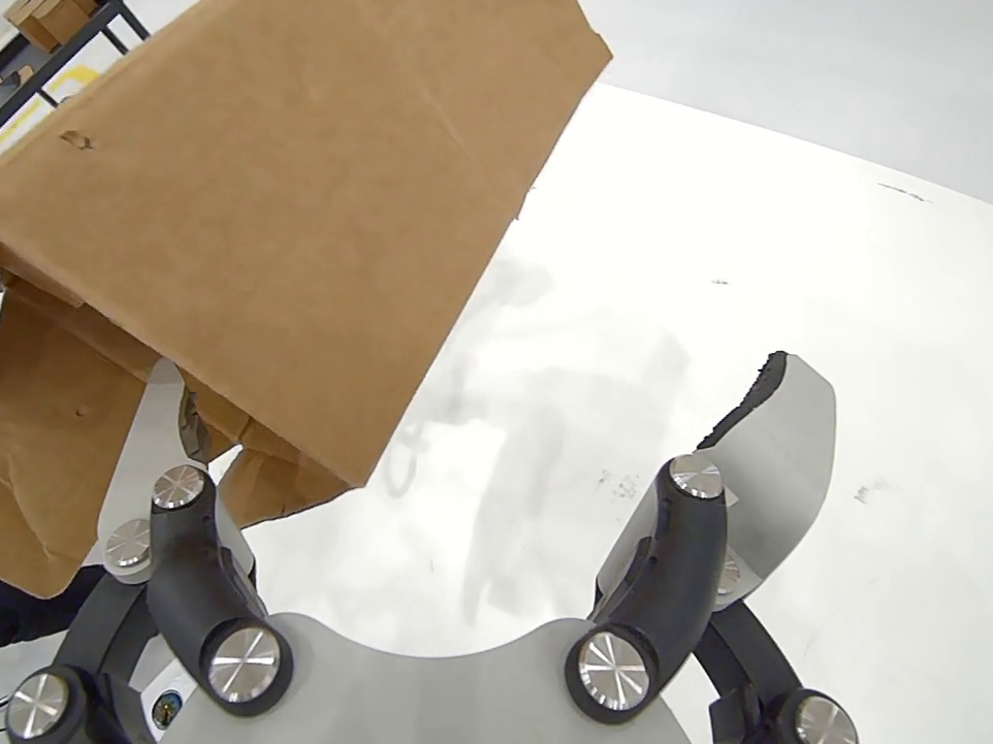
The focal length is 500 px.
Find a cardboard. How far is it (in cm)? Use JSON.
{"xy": [398, 148], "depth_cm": 11.0}
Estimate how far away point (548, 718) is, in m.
0.054
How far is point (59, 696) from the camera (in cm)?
6.7
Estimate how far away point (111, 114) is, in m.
0.083
